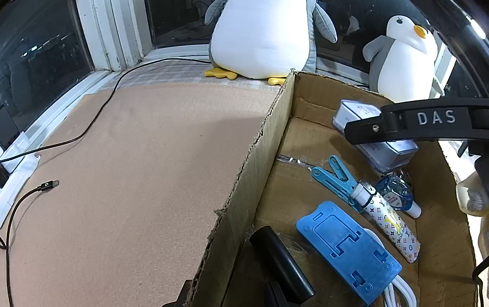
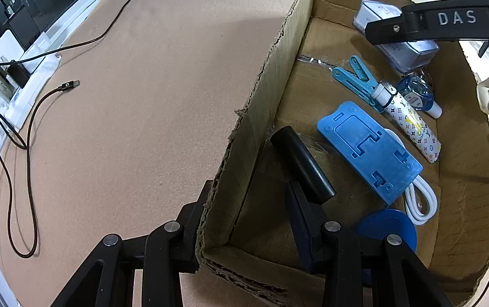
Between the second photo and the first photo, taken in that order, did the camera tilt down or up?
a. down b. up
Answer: b
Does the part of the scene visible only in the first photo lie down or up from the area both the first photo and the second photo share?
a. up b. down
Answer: a
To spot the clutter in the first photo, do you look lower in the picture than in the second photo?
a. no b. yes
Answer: b
